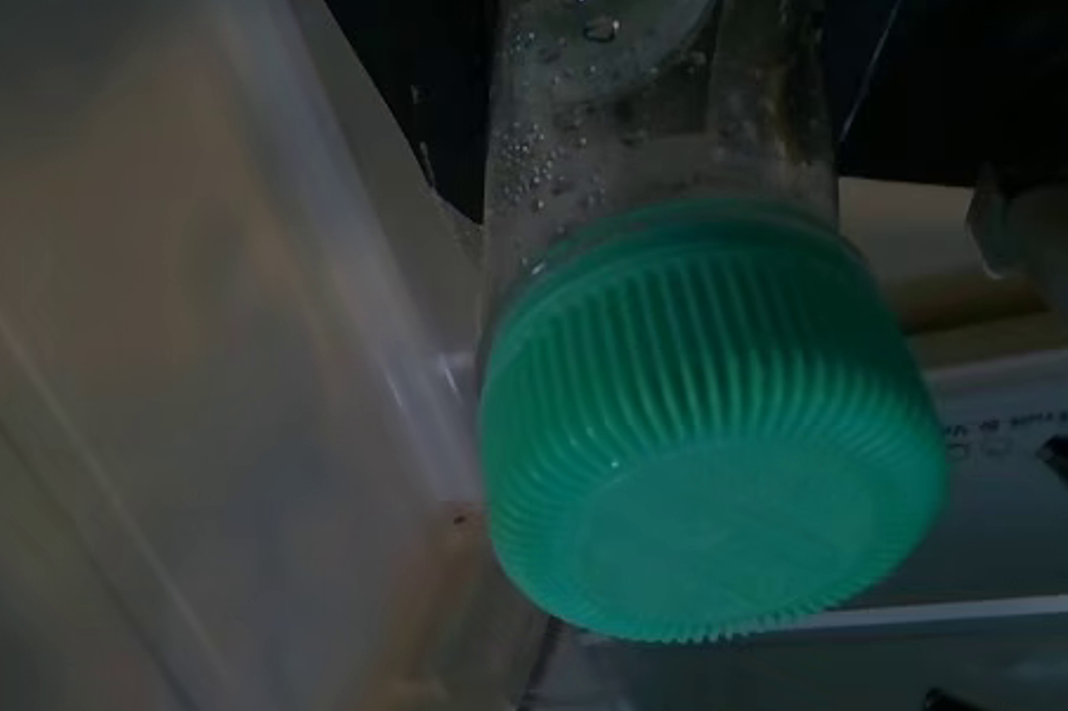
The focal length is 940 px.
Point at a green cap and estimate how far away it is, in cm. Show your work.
Pixel: (714, 452)
Endpoints: (482, 460), (921, 378)
Apparent span = √((921 − 482)² + (460 − 378)²) = 447 px
Physical span ≈ 3.0 cm
Distance from the camera = focal length × physical span / apparent span = 940 × 3.0 / 447 = 6.3 cm
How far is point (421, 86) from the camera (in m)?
0.076
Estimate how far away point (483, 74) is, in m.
0.076
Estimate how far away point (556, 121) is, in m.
0.067
